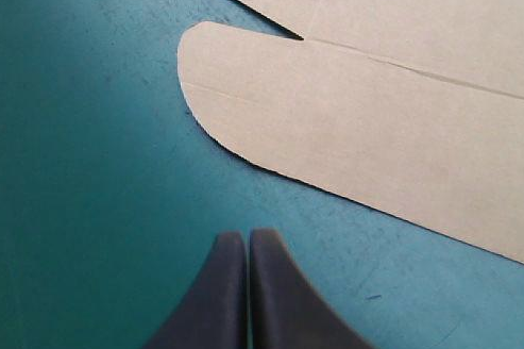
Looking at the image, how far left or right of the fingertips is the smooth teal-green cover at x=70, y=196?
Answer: Left 12.4cm
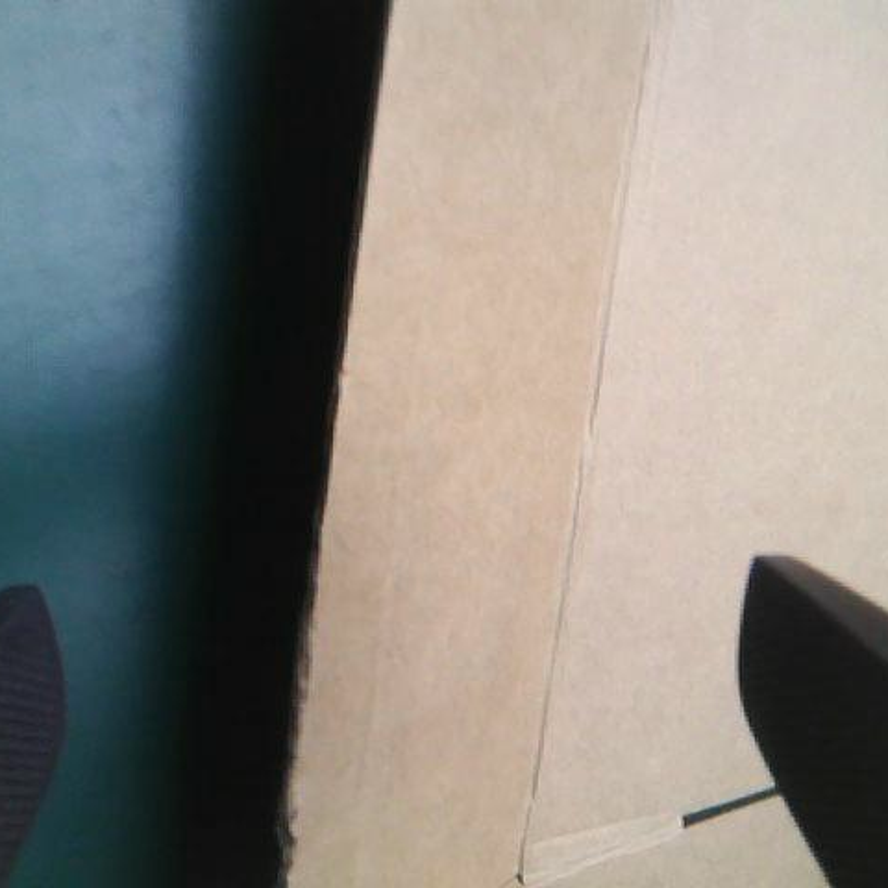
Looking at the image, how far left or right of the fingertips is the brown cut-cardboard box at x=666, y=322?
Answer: Right 7.3cm
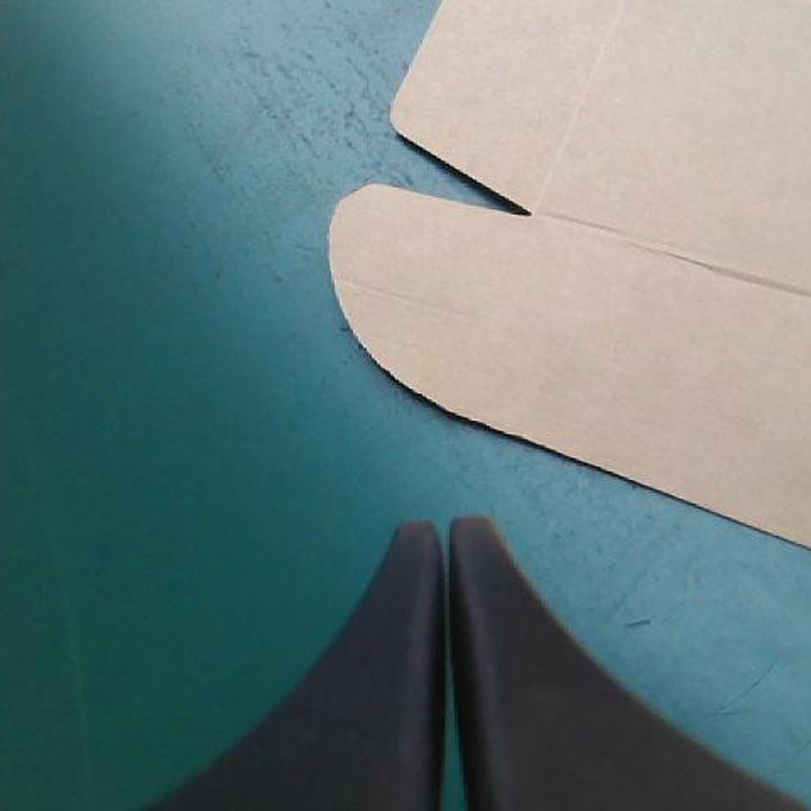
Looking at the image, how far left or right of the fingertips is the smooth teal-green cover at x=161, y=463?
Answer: Left 12.5cm
